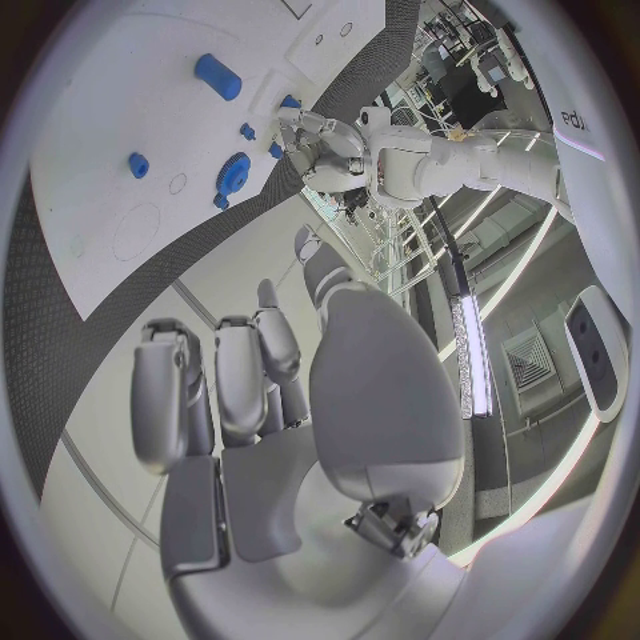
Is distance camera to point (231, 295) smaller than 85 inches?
yes
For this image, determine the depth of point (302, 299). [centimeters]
145.4
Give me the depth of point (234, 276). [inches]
44.6
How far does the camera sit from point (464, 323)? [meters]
0.543
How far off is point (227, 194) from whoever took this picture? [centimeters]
24.2
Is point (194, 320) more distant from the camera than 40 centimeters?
yes
